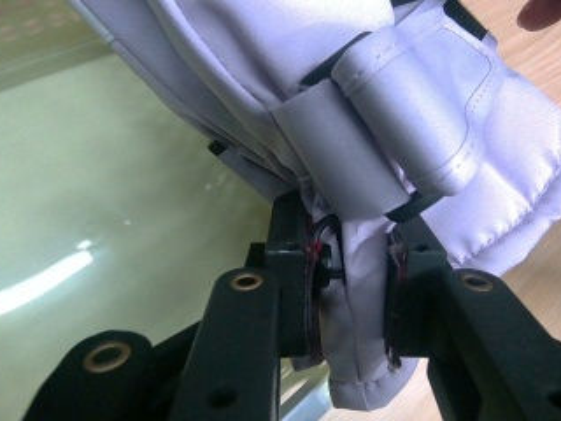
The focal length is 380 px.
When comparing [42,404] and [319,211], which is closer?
[42,404]

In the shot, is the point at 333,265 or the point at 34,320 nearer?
the point at 333,265

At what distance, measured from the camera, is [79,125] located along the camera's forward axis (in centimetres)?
26.0

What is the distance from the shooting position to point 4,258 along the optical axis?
22.2cm

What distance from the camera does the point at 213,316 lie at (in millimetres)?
63

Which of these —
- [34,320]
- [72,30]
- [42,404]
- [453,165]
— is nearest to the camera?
[42,404]

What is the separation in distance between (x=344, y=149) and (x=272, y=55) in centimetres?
2.4

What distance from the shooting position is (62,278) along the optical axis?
0.224 meters

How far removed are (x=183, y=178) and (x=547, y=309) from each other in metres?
0.286

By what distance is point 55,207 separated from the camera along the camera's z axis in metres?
0.238

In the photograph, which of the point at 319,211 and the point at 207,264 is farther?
the point at 207,264

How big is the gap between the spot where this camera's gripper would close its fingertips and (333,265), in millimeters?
24

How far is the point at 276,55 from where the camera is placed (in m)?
0.077

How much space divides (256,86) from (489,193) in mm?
77

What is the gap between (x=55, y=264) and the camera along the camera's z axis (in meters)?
0.226

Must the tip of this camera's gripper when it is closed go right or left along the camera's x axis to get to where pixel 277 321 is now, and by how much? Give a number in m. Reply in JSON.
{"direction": "left", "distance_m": 0.017}

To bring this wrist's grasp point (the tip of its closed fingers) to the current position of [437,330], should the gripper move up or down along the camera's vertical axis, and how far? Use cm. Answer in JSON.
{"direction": "down", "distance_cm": 1.7}

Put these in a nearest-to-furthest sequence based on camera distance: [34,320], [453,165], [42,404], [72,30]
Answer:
[42,404] < [453,165] < [34,320] < [72,30]

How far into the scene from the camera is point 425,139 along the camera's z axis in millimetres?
70

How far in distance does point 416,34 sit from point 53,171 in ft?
0.771

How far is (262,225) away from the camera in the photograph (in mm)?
260

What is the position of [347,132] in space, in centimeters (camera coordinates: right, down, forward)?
(1.4, -1.6, 7.7)

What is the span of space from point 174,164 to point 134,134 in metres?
0.034

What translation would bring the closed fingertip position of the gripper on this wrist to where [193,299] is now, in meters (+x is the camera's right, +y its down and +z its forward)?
(-0.069, 0.046, 0.121)

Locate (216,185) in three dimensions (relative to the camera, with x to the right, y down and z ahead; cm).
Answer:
(-4.3, -1.7, 26.3)

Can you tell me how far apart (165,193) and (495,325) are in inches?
8.90

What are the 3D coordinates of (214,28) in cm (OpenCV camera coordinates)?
(-1.3, -3.8, 7.9)
